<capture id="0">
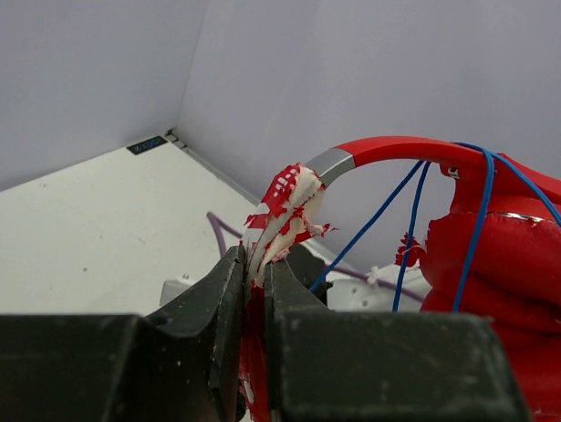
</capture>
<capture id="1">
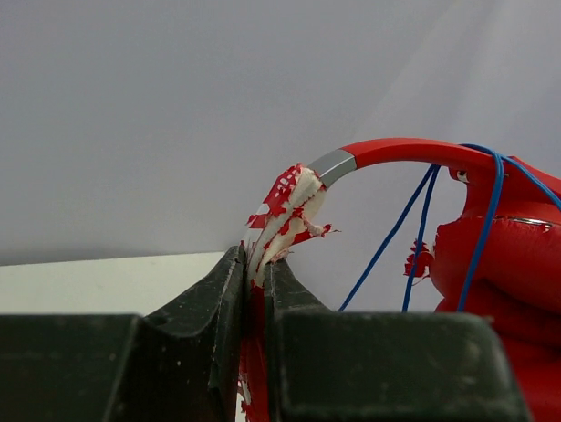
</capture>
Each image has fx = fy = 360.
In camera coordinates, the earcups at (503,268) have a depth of 162mm.
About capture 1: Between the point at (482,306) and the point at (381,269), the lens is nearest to the point at (482,306).
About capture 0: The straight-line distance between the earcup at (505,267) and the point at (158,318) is 152mm.
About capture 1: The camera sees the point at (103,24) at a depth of 433mm.
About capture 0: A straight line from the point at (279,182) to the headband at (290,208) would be 11mm long.
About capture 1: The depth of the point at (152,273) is 755mm.
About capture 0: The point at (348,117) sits 737mm from the camera.
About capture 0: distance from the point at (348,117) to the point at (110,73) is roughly 468mm
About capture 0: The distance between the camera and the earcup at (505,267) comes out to 160mm.
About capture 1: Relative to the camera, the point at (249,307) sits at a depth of 124mm.
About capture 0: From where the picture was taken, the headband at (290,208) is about 126mm away.
